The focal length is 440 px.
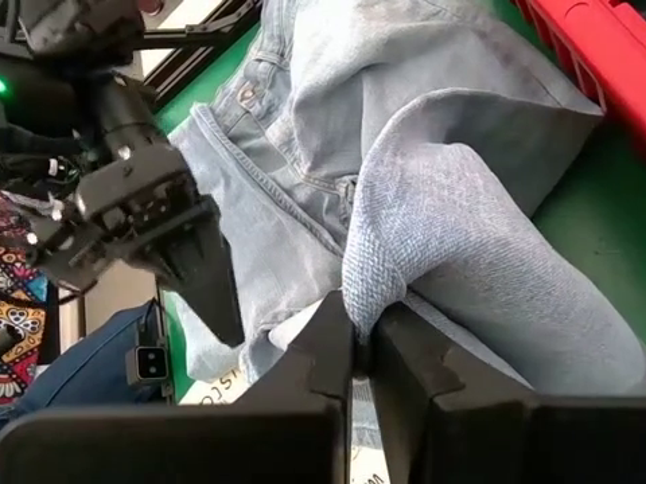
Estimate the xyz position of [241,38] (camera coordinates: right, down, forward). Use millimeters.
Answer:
(-129, -322, 684)

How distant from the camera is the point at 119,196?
0.708 feet

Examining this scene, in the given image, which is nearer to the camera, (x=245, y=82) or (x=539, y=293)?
(x=539, y=293)

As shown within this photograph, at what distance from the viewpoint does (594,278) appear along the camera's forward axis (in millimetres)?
344

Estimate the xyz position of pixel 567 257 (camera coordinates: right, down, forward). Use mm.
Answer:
(198, 13, 358)

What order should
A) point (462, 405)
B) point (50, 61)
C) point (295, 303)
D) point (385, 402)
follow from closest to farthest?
1. point (462, 405)
2. point (385, 402)
3. point (50, 61)
4. point (295, 303)

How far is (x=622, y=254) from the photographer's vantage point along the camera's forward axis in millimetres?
337

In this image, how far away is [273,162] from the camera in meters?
0.539

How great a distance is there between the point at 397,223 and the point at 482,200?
3.0 centimetres

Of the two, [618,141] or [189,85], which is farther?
[189,85]

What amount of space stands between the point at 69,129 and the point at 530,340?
0.876ft

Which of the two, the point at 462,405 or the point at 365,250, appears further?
the point at 365,250

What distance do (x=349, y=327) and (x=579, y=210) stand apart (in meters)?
0.348

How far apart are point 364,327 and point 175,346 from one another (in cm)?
56.3

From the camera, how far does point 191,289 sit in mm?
251

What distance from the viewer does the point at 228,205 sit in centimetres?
55.4

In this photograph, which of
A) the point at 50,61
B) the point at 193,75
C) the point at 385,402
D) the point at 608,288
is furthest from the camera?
the point at 193,75

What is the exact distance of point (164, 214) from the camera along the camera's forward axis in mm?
232

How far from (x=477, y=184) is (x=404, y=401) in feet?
0.228

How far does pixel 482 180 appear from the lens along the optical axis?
4.88 inches

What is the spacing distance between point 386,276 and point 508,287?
4.0 cm

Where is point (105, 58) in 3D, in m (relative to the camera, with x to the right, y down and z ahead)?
(-0.140, -0.118, 0.276)

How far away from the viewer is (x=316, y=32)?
49.1 cm
